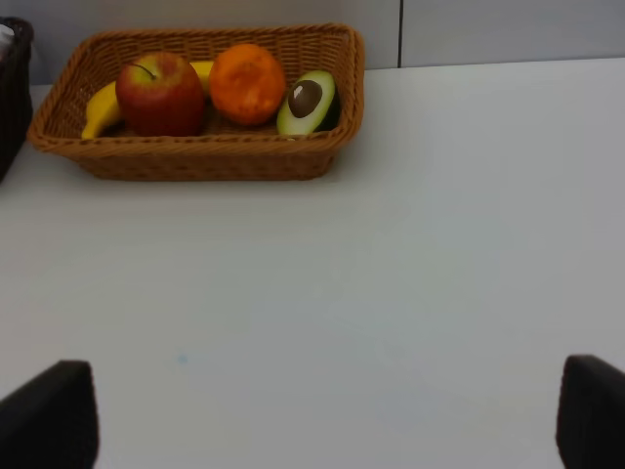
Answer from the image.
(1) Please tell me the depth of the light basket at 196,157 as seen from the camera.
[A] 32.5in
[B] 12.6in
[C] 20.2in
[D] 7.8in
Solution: C
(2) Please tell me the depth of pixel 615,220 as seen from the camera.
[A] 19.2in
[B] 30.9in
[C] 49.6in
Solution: A
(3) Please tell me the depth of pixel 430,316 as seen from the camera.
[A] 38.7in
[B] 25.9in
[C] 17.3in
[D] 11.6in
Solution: C
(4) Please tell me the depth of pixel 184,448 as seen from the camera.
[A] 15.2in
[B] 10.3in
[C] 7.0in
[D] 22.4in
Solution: A
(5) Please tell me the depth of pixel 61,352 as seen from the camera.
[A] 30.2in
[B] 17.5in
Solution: B
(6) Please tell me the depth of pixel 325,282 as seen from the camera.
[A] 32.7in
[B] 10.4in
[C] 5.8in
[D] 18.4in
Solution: D
